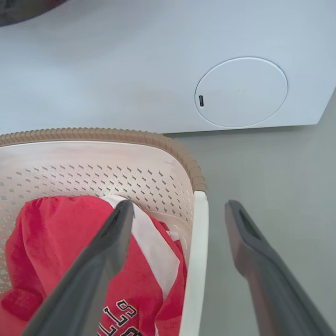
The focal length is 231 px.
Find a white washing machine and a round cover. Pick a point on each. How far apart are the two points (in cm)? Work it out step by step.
White washing machine: pixel (110, 69), depth ≈ 28.7 cm
Round cover: pixel (241, 91), depth ≈ 30.1 cm
Gap in the image plane ≈ 16.9 cm
Depth gap = 30.1 - 28.7 = 1.4 cm
Straight-line distance = √(gap in the image plane² + depth gap²) = √(16.9² + 1.4²) = 17.0 cm
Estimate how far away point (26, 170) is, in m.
0.279
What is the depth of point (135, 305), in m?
0.214
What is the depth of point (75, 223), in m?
0.262
